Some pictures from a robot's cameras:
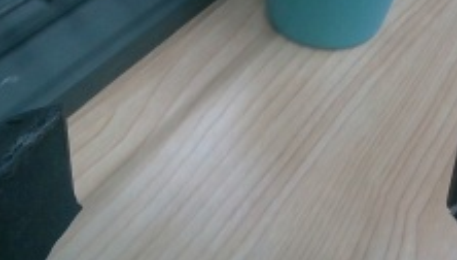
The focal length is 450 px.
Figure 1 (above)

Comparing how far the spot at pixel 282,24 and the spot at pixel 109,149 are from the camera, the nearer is the spot at pixel 109,149.
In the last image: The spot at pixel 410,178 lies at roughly 16.8 cm from the camera.
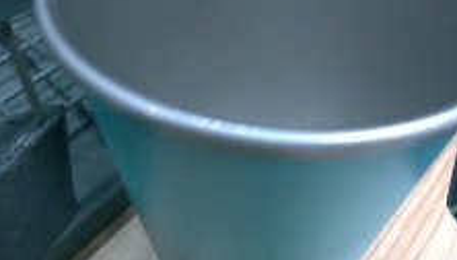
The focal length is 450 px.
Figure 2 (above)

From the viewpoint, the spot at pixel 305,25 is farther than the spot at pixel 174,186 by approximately 4.9 cm.
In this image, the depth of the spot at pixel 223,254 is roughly 8.4 cm.
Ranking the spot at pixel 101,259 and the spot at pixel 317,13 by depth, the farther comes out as the spot at pixel 101,259.
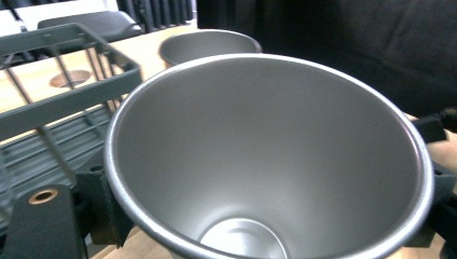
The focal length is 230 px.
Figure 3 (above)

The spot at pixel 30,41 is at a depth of 14.3 cm.
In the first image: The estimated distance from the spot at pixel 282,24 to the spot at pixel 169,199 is 10.0 cm.
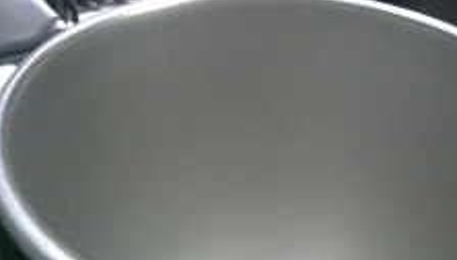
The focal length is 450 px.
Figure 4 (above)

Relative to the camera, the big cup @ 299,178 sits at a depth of 13.4 cm.
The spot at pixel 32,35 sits 100.2 cm from the camera.
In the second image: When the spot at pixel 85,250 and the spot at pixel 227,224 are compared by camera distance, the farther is the spot at pixel 85,250.
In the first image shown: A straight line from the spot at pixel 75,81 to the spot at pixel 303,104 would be 9.5 cm long.
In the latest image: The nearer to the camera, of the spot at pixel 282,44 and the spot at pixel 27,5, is the spot at pixel 282,44.
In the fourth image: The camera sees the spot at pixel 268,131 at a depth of 13.2 cm.
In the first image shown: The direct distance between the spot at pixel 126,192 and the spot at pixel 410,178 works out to 10.6 cm.
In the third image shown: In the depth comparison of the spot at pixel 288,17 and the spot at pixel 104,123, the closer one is the spot at pixel 104,123.
